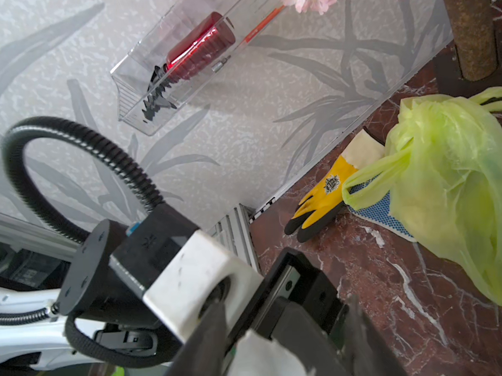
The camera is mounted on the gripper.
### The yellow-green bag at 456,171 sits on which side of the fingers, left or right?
right

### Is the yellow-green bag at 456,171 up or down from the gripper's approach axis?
down

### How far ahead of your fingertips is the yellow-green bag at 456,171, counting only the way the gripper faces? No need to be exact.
22 centimetres

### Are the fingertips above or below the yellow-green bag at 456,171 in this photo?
below

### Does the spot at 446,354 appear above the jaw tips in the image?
no

